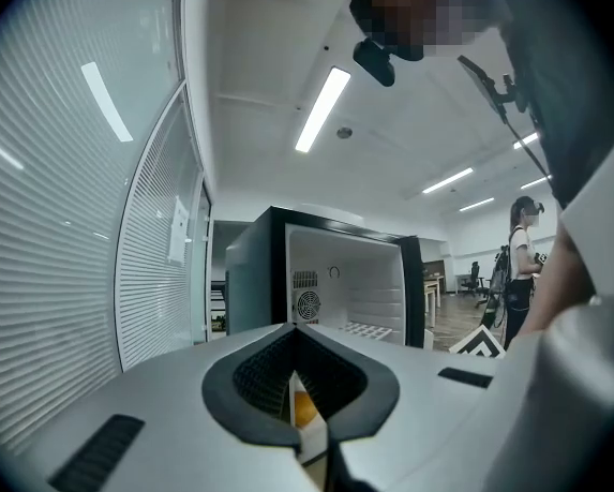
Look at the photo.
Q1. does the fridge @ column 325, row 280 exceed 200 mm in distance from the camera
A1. Yep

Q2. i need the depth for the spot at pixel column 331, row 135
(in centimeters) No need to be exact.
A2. That's 244 cm.

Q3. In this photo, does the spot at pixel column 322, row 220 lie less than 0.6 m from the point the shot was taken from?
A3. Yep

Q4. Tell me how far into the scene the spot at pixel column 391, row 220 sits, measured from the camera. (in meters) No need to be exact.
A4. About 4.09 m from the camera.

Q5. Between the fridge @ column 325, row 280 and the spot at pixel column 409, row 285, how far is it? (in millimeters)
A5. The distance is about 256 mm.

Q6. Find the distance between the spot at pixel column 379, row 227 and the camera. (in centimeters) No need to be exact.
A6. About 366 cm.

